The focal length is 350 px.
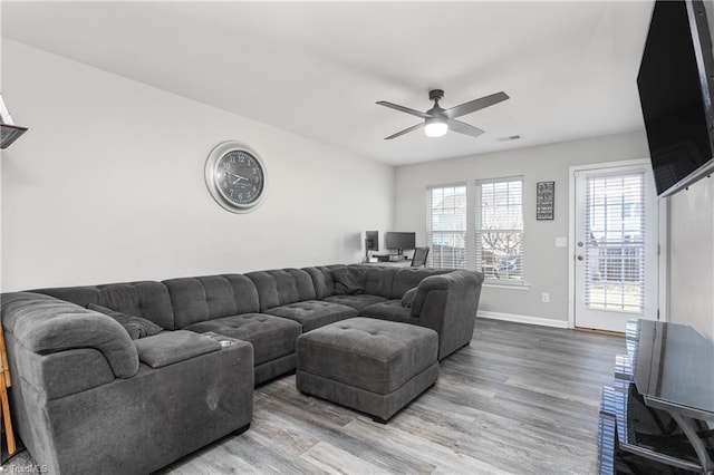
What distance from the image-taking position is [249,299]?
3398mm

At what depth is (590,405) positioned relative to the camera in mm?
2490

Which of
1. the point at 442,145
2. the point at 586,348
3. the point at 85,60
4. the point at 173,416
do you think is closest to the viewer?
the point at 173,416

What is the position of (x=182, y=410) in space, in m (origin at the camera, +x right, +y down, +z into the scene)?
(-0.89, 0.88, 1.80)

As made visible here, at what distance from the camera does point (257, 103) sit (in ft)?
11.2

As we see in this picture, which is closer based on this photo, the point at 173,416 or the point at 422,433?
the point at 173,416

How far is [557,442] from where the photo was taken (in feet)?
6.72

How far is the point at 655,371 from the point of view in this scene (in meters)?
1.39

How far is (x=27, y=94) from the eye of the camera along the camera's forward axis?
2400mm

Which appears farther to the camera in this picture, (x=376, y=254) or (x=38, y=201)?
(x=376, y=254)

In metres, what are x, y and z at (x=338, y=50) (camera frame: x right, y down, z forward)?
(-0.13, -1.29, 2.44)

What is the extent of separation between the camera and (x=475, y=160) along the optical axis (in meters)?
5.45

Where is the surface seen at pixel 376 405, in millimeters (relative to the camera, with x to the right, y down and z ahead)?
(123, 1061, 2236)

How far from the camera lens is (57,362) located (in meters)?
1.42

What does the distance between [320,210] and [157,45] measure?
2.71 meters

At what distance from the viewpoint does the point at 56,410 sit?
141 cm

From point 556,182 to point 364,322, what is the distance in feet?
11.8

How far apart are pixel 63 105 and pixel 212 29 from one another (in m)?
1.31

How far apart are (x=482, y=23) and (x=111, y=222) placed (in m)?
3.01

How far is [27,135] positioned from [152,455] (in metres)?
2.26

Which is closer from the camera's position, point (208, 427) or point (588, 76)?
point (208, 427)

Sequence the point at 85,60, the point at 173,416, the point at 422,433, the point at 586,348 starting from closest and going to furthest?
1. the point at 173,416
2. the point at 422,433
3. the point at 85,60
4. the point at 586,348

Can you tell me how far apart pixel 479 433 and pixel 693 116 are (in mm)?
1916
